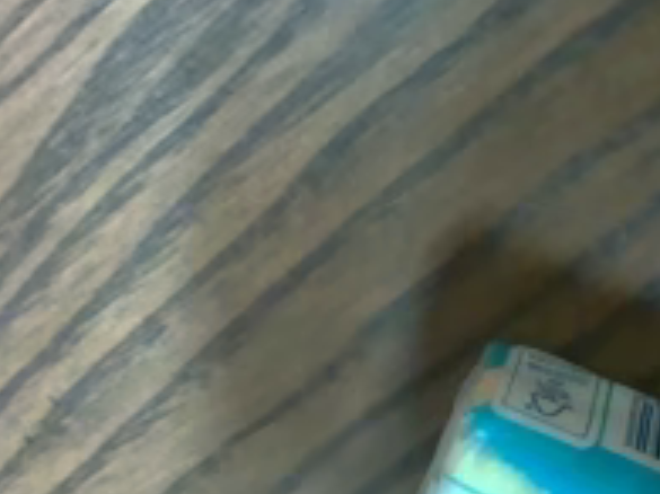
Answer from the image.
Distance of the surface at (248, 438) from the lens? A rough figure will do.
16 centimeters.
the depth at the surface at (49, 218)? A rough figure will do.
16 centimeters.
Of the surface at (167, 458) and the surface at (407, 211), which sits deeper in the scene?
The surface at (167, 458).
